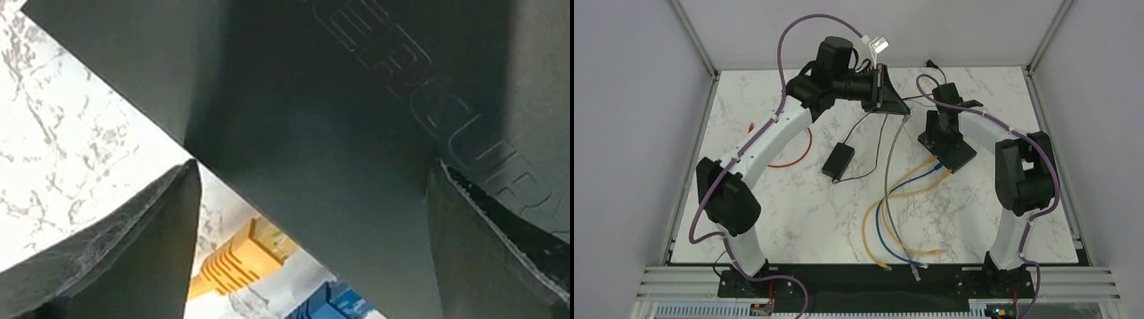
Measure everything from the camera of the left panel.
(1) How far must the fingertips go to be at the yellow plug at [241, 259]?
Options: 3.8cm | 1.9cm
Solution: 3.8cm
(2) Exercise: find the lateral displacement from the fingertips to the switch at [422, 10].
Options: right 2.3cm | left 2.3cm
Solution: right 2.3cm
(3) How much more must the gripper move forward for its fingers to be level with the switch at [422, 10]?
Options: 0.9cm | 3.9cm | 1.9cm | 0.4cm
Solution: 1.9cm
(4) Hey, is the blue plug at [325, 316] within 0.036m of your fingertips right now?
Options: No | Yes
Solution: No
